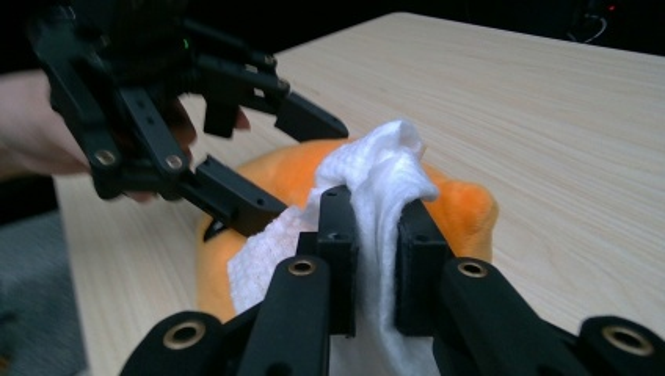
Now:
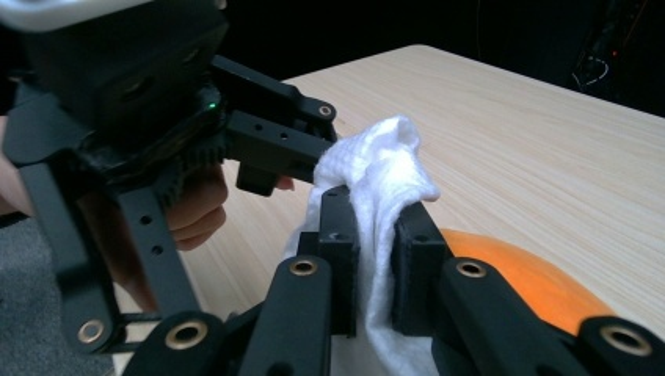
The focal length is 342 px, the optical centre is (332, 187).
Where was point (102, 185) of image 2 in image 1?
moved
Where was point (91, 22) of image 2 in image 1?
moved
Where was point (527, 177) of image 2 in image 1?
[504, 126]
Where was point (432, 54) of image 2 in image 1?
[412, 20]
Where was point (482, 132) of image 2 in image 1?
[459, 88]
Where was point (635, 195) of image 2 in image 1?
[617, 131]
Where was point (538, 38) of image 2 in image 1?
[530, 0]
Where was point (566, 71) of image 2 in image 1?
[562, 31]
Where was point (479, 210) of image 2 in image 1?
[453, 161]
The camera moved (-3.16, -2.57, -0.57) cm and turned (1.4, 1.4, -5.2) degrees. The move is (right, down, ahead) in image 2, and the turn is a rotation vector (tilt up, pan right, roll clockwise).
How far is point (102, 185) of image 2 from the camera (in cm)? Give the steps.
Same point in image 1: it moved, so can't triangulate
Depth ≈ 10.8 cm
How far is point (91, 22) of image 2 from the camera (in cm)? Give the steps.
Same point in image 1: it moved, so can't triangulate
Depth ≈ 8.4 cm
